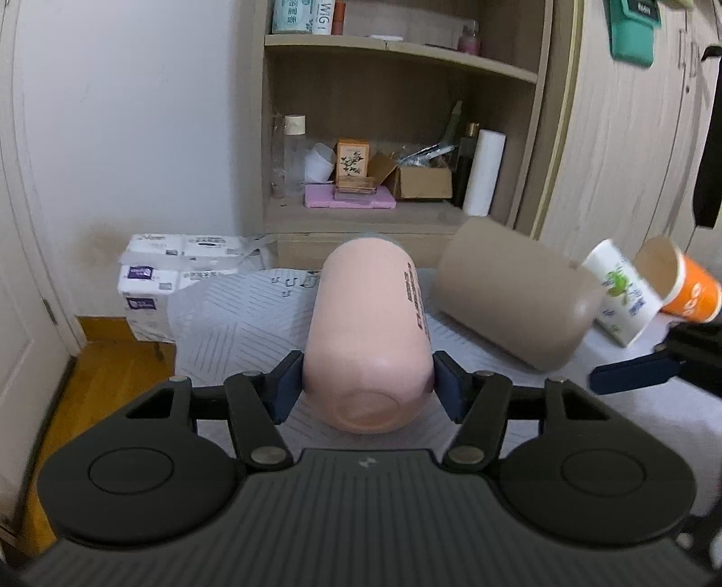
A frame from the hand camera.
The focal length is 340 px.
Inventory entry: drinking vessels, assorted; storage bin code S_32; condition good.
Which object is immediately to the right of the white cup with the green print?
An orange cup
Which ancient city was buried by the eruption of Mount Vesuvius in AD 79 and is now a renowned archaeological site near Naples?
Pompeii
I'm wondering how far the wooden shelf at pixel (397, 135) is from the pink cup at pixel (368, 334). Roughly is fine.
73 centimetres.
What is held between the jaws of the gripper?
A pink cylindrical container
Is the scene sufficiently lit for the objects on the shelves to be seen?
Yes, it is adequately lit
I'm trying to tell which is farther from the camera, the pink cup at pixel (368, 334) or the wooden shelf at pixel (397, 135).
The wooden shelf.
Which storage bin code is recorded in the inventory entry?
S_32
